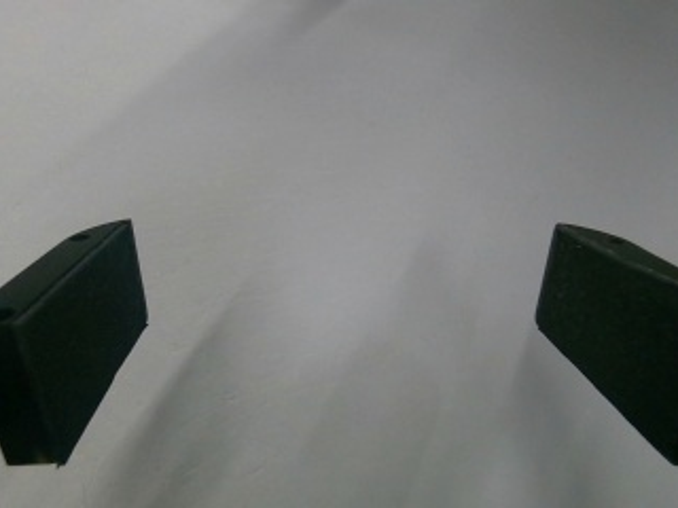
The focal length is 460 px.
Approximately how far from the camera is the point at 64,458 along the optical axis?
0.226ft

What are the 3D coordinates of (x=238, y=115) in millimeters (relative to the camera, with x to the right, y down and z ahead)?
(-37, -51, 168)

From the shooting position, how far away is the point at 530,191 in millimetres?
156

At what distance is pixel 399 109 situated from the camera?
174 mm

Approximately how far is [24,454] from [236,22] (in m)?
0.186

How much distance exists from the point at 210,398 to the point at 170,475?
0.064 ft

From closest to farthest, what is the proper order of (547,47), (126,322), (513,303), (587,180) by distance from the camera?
(126,322)
(513,303)
(587,180)
(547,47)

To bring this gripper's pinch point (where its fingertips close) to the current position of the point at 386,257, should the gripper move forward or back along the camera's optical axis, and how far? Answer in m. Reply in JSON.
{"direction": "forward", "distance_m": 0.028}

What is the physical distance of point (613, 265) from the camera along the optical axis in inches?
2.78

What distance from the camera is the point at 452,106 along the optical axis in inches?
6.91

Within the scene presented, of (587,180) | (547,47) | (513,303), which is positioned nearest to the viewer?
(513,303)

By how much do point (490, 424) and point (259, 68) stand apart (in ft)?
0.495

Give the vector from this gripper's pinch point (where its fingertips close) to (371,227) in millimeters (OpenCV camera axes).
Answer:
(7, -10, 33)

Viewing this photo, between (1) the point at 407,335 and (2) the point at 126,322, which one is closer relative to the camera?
(2) the point at 126,322

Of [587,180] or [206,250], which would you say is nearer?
[206,250]

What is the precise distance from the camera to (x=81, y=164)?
15.3 cm

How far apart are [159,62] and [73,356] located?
5.81 inches

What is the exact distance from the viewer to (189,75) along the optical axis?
0.585 feet

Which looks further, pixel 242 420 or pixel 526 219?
pixel 526 219

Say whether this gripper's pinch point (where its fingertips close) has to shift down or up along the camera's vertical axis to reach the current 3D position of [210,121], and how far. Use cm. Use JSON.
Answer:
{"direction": "up", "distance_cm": 5.1}

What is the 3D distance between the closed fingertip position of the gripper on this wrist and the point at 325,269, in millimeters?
26

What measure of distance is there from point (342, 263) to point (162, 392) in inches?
2.41

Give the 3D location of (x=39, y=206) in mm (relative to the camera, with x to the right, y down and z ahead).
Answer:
(-98, -16, 143)

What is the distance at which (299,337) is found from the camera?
12.5cm

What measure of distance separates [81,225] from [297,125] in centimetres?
8.1

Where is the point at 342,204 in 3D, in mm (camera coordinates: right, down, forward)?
(1, -16, 150)

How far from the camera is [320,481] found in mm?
107
